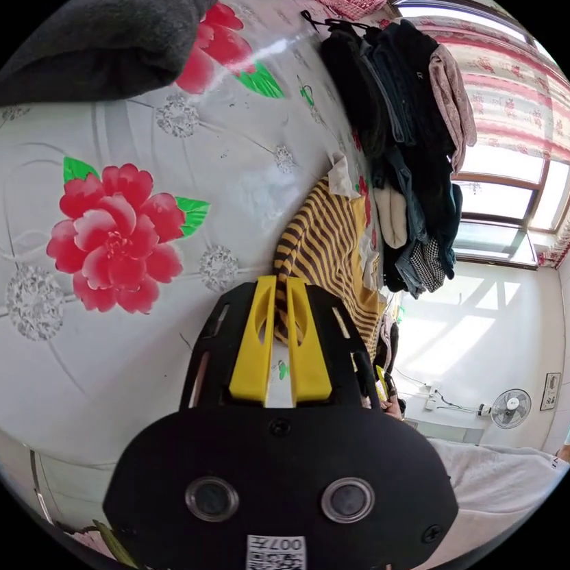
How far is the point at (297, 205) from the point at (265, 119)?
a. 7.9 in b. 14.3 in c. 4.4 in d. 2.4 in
c

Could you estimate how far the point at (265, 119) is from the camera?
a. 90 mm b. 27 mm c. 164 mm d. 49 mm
c

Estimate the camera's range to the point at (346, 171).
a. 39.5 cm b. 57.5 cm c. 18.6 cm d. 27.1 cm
d

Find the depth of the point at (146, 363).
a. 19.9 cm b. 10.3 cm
b

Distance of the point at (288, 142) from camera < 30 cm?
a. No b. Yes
b

